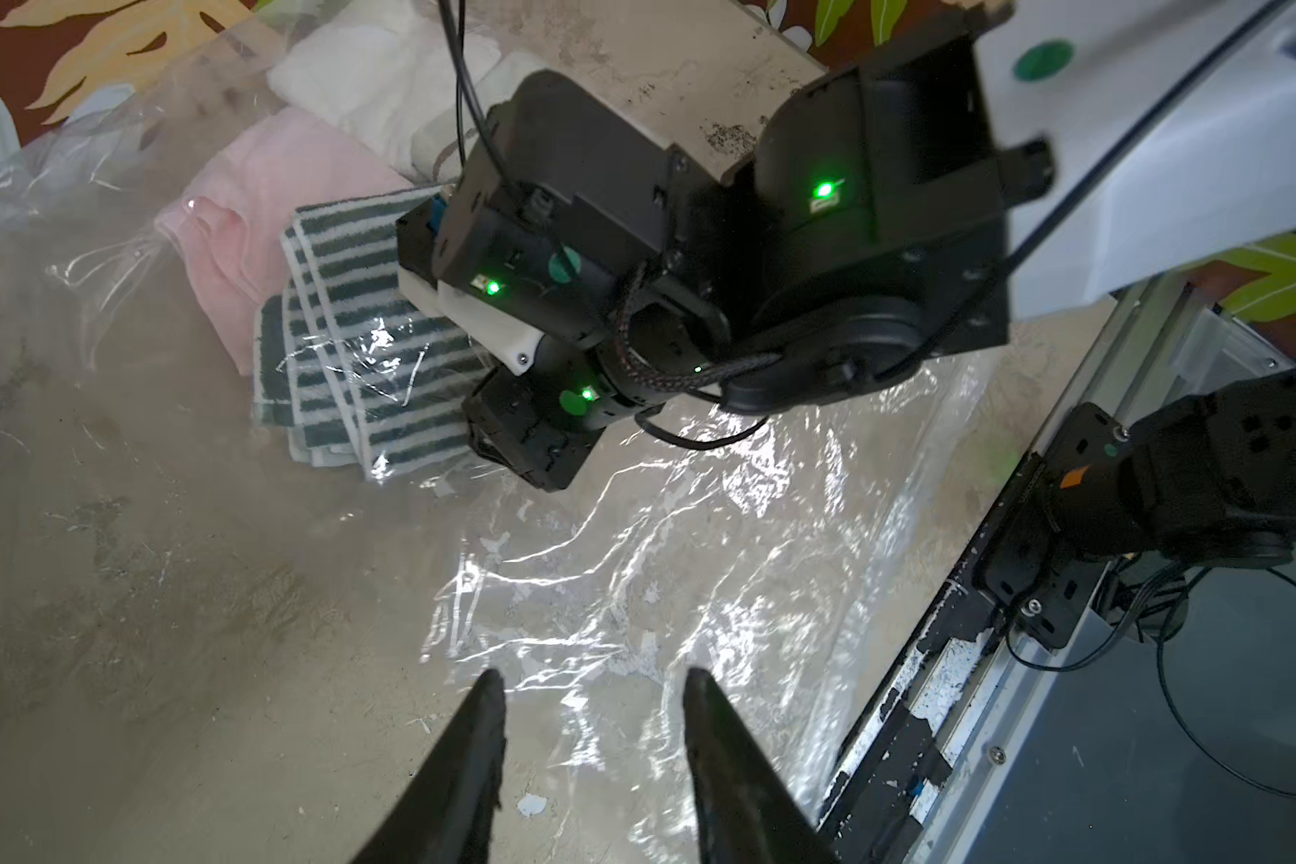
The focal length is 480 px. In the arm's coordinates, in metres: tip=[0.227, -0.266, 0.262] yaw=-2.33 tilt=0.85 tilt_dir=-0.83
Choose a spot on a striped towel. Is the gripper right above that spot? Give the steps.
Striped towel: pixel (367, 373)
Spot straight below the gripper: (570, 650)
Error right in the image ~ -0.141 m
Error up in the image ~ 0.161 m
Image right, in the arm's axes = (cos(yaw), sin(yaw)) = (cos(-2.33), sin(-2.33)) = (-0.688, -0.725)
Image up, in the arm's axes = (-sin(yaw), cos(yaw)) = (0.725, -0.688)
Move = error right * image right + error up * image up = -0.141 * (-0.688, -0.725) + 0.161 * (0.725, -0.688) = (0.214, -0.009) m
New position = tip + move = (0.227, -0.266) + (0.214, -0.009) = (0.441, -0.275) m
Distance to move = sqrt(0.214**2 + (-0.009)**2) = 0.214 m
Lined up (within 0.02 m)? 0.214 >= 0.02, so no
